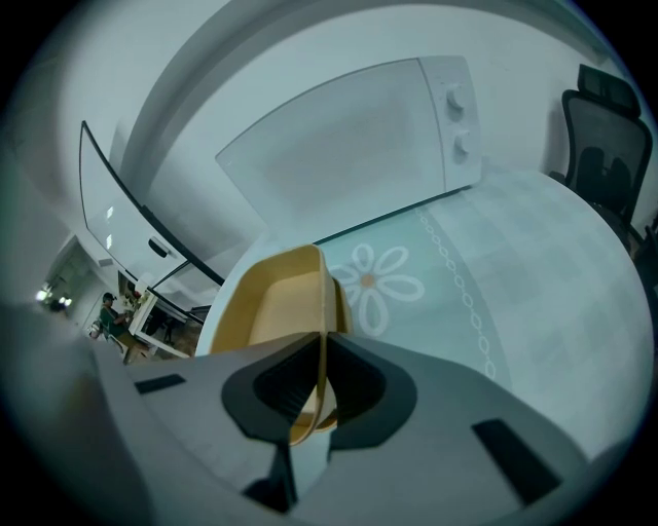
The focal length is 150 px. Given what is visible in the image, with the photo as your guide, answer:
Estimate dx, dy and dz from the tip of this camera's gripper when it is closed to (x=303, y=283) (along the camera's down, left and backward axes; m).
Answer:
(-0.025, 0.021, -0.072)

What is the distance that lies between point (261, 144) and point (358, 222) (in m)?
0.217

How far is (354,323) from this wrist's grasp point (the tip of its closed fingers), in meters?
0.101

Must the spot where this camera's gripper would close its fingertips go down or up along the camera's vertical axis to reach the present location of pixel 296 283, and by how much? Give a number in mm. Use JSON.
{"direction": "up", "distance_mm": 25}

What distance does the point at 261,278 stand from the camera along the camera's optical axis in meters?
0.181

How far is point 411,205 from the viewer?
0.291 m

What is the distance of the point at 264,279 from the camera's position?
0.183m

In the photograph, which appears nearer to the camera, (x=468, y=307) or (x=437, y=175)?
(x=468, y=307)

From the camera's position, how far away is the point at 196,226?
2.695 feet

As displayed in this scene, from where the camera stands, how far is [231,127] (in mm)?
445

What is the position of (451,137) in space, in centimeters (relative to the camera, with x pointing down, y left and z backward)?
(-20.4, -20.7, -17.5)

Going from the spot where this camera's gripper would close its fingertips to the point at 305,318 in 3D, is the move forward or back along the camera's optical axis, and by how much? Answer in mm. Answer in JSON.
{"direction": "forward", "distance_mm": 46}

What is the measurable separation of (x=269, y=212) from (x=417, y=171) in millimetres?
278

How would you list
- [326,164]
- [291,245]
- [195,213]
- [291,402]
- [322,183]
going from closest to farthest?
1. [291,402]
2. [326,164]
3. [322,183]
4. [291,245]
5. [195,213]

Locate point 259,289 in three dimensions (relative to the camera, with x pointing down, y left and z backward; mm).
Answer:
(37, 84, -181)

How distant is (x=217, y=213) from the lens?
74.7 centimetres

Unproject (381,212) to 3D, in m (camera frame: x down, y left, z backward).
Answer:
(-0.091, -0.105, -0.283)

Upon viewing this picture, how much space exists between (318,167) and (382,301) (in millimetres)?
222

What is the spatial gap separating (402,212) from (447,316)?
0.220 m

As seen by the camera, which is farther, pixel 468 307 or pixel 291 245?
pixel 291 245

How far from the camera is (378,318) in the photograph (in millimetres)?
183

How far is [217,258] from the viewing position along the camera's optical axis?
3.382 feet

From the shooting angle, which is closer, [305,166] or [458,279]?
[458,279]

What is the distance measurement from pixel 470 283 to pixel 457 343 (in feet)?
0.256

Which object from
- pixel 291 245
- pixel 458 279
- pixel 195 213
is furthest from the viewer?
pixel 195 213

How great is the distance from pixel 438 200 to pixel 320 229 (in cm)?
25.2

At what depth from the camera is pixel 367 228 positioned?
0.307m
